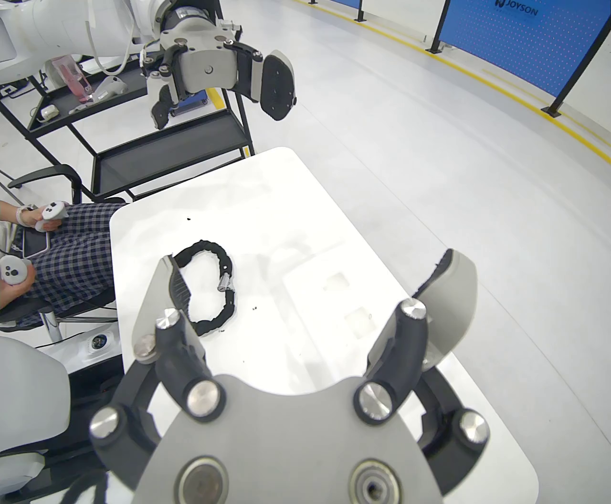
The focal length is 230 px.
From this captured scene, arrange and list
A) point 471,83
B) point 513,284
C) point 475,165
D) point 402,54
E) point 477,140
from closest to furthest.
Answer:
point 513,284 → point 475,165 → point 477,140 → point 471,83 → point 402,54

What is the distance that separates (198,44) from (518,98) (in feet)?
9.514

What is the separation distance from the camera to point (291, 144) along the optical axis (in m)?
1.694

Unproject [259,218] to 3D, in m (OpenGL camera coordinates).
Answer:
(-0.106, 0.063, -0.619)

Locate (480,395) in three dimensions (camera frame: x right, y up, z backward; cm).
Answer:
(34.2, -28.7, -39.0)

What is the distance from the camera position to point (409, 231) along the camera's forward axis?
1274mm

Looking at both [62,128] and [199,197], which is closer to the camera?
[199,197]

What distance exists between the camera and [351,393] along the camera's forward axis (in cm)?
6.2

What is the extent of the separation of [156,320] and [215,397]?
46 mm

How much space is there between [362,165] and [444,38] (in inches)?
83.28

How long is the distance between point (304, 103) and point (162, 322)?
226.1 centimetres

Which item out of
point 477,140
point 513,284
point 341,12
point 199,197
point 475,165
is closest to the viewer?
point 199,197

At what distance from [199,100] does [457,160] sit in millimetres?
2103

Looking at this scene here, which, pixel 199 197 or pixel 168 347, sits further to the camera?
pixel 199 197

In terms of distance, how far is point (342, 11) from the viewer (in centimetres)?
312.6

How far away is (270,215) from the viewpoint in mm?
623

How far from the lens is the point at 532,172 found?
1.436 m

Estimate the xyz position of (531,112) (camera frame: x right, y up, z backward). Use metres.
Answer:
(2.052, 1.132, -1.780)

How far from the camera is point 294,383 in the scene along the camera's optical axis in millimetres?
425

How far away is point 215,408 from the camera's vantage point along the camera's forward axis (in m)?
0.056

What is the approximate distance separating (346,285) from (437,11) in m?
3.364

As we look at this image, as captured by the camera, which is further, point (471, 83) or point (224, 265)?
point (471, 83)

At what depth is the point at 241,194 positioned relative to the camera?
666mm
